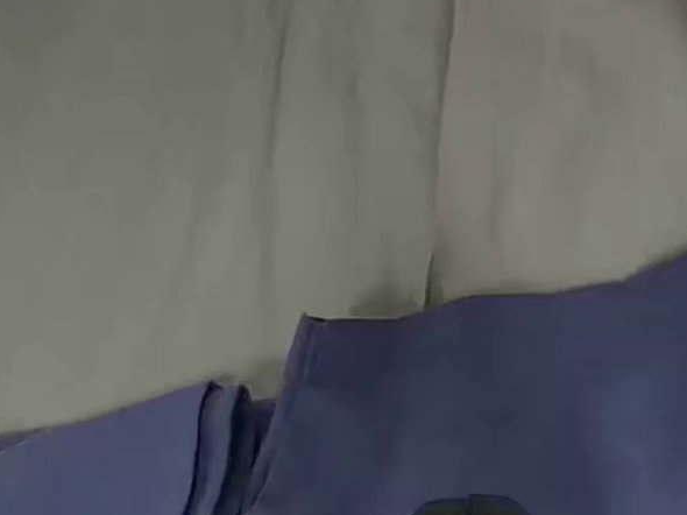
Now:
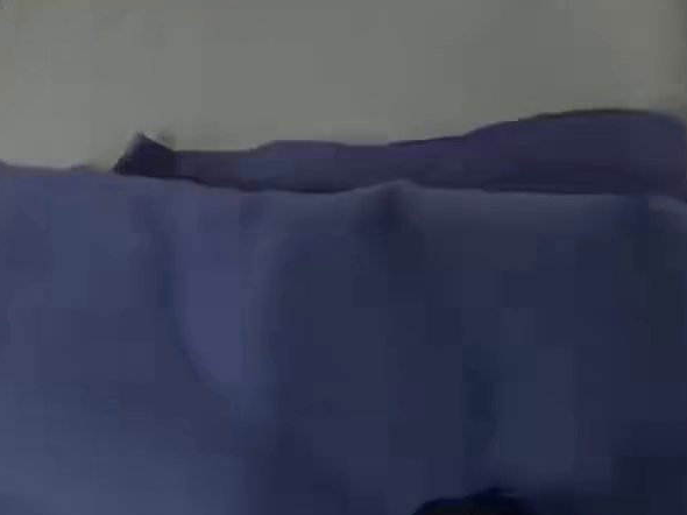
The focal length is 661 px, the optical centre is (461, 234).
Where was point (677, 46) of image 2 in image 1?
[263, 279]
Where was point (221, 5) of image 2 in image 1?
[33, 288]
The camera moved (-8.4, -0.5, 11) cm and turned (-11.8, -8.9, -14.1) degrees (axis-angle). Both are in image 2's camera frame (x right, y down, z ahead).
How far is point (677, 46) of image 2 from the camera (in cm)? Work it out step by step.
In image 1: (263, 279)
Lens distortion: too large to triangulate
Depth by eye ≈ 14.5 cm
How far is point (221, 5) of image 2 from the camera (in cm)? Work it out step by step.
In image 1: (33, 288)
Lens distortion: too large to triangulate
Depth by eye ≈ 21.6 cm
